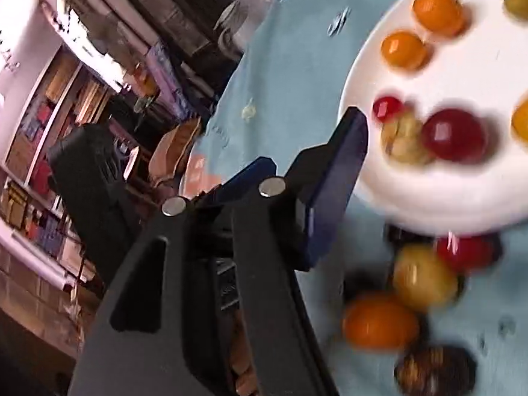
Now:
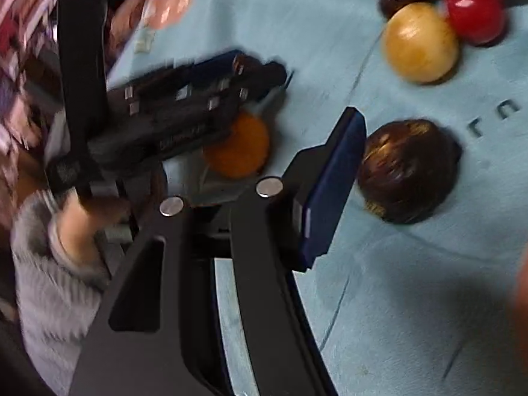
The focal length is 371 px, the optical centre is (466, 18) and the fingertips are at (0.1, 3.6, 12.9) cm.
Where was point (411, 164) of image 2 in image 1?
[435, 385]
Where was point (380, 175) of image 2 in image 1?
[414, 393]
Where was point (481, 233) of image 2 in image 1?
out of view
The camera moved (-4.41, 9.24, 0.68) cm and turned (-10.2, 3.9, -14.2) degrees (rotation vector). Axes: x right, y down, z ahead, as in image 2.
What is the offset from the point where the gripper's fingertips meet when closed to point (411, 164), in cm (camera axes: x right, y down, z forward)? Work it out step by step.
Match in image 1: (435, 385)
Lens distortion: too large to triangulate
Depth ≈ 13.6 cm
Right of the camera ≈ -2.2 cm
Down from the camera ≈ 5.7 cm
From the fingertips = (right, down, depth) - fingertips = (-2.2, 5.7, 13.6) - (0.1, 3.6, 12.9) = (-2.3, 2.1, 0.7) cm
Is that point where the fingertips would close? no
